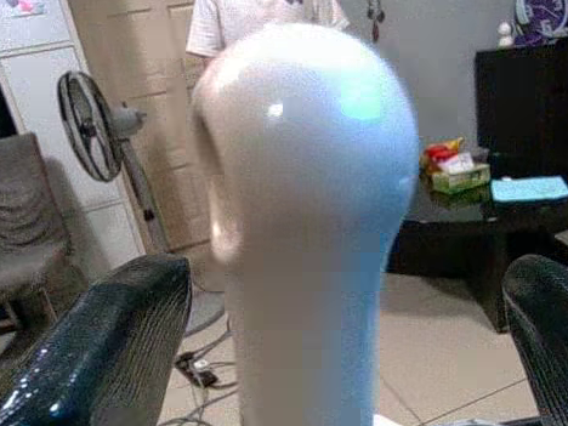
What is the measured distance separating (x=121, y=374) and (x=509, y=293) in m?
0.077

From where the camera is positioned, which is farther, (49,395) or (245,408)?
(245,408)

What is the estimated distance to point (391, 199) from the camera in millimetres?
67

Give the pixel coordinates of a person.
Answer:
(261, 1)

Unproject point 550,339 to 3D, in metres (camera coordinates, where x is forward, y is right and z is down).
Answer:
(0.081, 0.046, 0.022)

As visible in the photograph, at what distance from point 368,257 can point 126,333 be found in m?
0.036

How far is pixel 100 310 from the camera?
0.073 m

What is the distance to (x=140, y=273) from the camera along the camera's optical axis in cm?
8.6

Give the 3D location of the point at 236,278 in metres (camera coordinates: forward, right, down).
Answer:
(0.072, -0.007, 0.010)

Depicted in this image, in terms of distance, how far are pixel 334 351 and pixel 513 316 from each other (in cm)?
4.5

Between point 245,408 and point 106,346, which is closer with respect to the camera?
point 106,346

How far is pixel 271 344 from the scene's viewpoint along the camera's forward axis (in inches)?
3.02

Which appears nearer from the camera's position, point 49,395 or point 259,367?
point 49,395

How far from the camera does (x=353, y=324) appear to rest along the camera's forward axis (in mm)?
76

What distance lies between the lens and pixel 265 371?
79 mm

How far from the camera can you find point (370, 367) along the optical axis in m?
0.084

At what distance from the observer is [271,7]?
140.4 centimetres

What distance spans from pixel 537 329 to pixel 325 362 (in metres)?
0.040
